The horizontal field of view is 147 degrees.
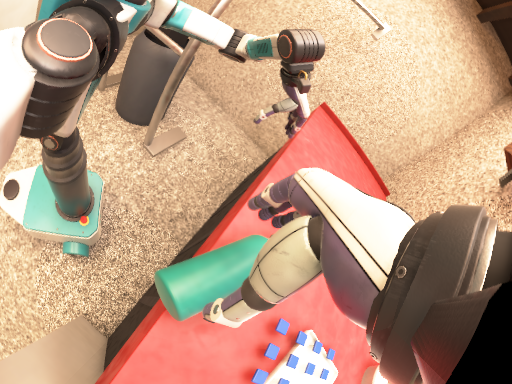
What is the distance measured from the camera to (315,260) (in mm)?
77

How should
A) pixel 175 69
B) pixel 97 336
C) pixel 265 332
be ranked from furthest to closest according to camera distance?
pixel 175 69 → pixel 97 336 → pixel 265 332

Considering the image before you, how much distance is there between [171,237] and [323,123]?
1042mm

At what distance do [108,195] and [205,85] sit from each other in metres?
1.51

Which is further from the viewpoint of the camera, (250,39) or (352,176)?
(352,176)

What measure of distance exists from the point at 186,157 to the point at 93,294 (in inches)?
42.94

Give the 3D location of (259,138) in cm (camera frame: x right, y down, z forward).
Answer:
(3.5, -54.2, 197.3)

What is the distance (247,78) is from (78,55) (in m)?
1.83

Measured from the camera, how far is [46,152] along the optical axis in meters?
0.30

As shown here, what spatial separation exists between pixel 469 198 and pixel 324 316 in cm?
118.2

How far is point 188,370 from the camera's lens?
16.0 centimetres

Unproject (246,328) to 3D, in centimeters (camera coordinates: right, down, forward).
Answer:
(-1.3, 19.2, 23.6)

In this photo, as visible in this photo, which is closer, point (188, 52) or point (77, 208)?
point (77, 208)

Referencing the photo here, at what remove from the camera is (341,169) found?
777 millimetres

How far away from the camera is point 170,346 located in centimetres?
16.7

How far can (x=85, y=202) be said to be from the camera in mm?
581

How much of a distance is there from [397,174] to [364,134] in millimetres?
479

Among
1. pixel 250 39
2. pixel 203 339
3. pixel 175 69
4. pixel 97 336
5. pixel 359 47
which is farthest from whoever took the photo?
pixel 359 47

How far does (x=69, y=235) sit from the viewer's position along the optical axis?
544mm

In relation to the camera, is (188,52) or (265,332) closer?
(265,332)

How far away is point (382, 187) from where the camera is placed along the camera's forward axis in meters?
1.21

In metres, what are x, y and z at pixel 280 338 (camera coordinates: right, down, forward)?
(0.039, 0.233, 0.257)

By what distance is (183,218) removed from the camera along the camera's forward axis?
1.17 m
